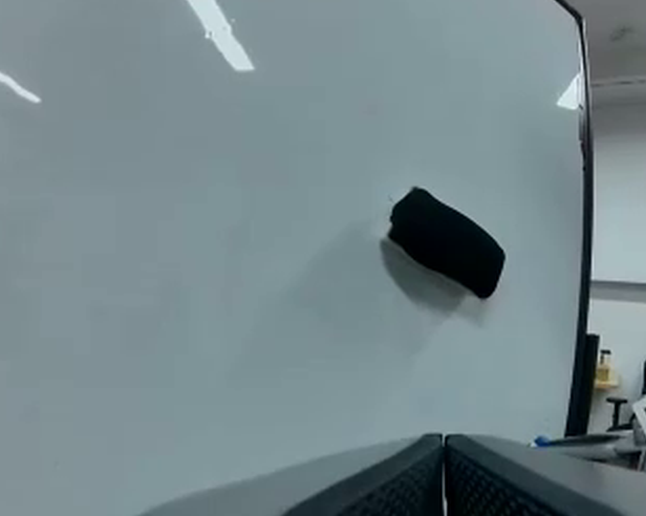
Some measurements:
Q: Please report the distance between the lens and pixel (582, 368). [metres] Just the number.
A: 0.318
Q: Please report the distance between the lens and pixel (271, 309). [metres] Just the number.
A: 0.255
Q: Please report the distance between the lens and pixel (378, 286). [metres] Just the number.
A: 0.274
Q: Please report the distance between the lens and pixel (189, 418). [metres] Just the number.
A: 0.235
Q: Please report the distance between the lens and pixel (334, 40). [metres] Just the number.
A: 0.281
Q: Please report the distance between the lens and pixel (638, 288). [metres] Just the number.
A: 1.641
